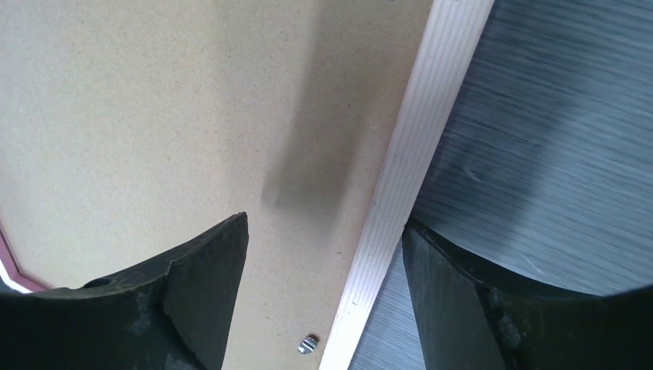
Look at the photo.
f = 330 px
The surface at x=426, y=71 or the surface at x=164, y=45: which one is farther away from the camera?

The surface at x=164, y=45 is more distant.

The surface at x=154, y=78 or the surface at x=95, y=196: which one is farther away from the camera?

The surface at x=95, y=196 is more distant.

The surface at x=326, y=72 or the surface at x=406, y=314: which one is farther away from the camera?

The surface at x=406, y=314 is more distant.

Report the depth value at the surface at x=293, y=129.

15.0 centimeters or so.

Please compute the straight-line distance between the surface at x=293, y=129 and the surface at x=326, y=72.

That's roughly 3.0 centimeters.

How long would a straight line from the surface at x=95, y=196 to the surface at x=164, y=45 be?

About 13.8 centimeters.

